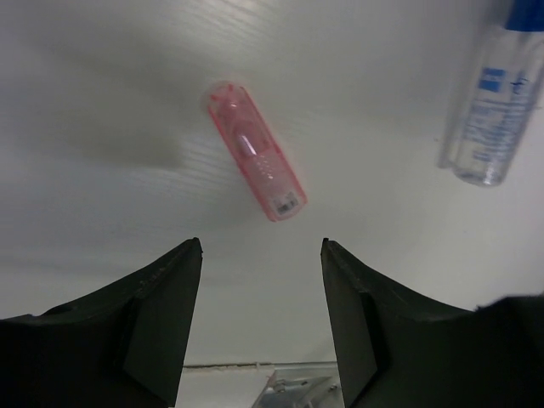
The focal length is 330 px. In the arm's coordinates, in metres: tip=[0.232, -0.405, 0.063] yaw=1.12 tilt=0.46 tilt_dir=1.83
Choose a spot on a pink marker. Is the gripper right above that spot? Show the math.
Pink marker: at (257, 155)
Spot straight below the gripper: (231, 190)
Error right in the image ≈ 0.014 m
Error up in the image ≈ 0.024 m
Image right, in the arm's axes = (cos(yaw), sin(yaw)) = (cos(1.12), sin(1.12)) = (0.436, 0.900)
Image up, in the arm's axes = (-sin(yaw), cos(yaw)) = (-0.900, 0.436)
Move = error right * image right + error up * image up = 0.014 * (0.436, 0.900) + 0.024 * (-0.900, 0.436) = (-0.015, 0.023) m
Target = tip + move = (0.232, -0.405) + (-0.015, 0.023) = (0.217, -0.382) m
Distance to move = sqrt((-0.015)^2 + 0.023^2) = 0.027 m
Lined up (within 0.02 m)? 0.027 >= 0.02, so no
